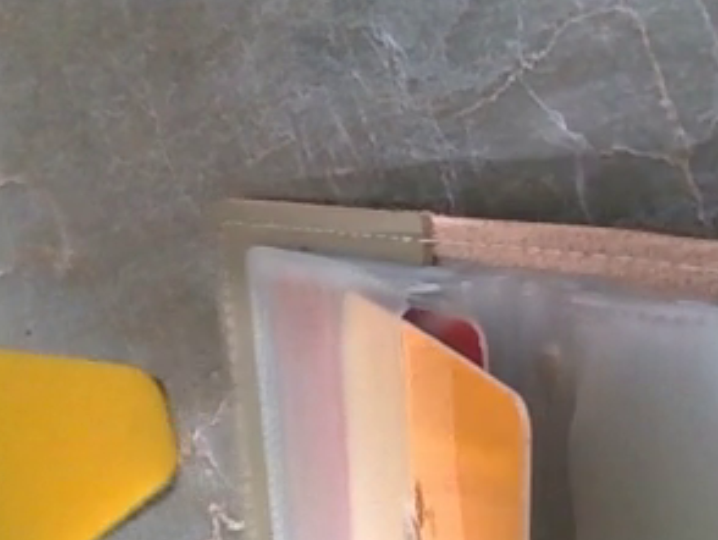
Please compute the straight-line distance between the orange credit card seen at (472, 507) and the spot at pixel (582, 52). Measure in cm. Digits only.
5.2
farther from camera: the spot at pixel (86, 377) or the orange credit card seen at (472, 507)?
spot at pixel (86, 377)
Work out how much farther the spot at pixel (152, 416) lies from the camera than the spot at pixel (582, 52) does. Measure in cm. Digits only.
2.4
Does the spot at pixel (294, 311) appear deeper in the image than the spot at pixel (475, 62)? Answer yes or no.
yes
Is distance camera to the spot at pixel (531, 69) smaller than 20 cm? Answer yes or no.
yes
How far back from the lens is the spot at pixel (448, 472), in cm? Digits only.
10.5
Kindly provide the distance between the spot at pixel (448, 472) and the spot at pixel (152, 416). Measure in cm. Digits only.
4.6
